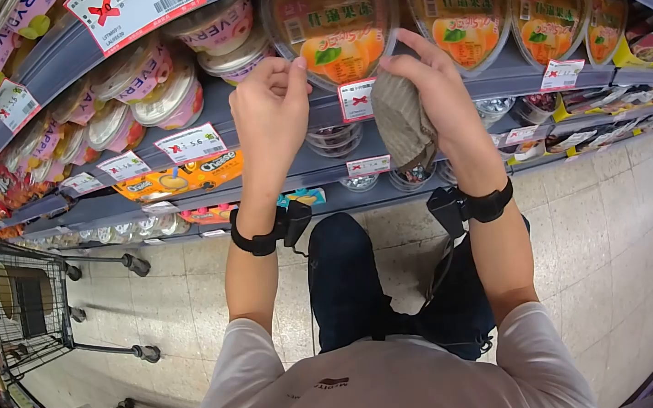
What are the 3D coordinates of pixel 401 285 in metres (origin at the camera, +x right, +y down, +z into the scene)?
(0.268, 0.295, 0.956)

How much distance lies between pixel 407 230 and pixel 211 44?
0.890 m

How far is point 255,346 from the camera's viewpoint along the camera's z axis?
33.5 cm

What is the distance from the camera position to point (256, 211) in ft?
1.002

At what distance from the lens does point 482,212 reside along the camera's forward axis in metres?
0.297

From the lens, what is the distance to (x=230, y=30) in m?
0.240

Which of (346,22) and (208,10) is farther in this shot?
(346,22)

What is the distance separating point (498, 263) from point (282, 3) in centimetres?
41.3

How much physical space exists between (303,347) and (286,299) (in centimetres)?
20.2

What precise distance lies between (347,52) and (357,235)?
0.515 meters

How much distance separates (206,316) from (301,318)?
1.337 ft

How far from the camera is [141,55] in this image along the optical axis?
8.58 inches

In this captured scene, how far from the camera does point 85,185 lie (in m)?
0.404

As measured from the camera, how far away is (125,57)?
21.8 centimetres

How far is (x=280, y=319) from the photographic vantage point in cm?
99.5

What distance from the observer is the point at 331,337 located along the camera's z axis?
0.621 meters

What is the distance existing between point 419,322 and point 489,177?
0.474m

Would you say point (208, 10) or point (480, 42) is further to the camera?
point (480, 42)

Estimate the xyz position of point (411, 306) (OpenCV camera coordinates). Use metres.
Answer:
(0.306, 0.371, 0.934)

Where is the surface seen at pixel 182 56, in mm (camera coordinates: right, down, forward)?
(-193, -194, 304)

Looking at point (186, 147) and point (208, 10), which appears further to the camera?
point (186, 147)
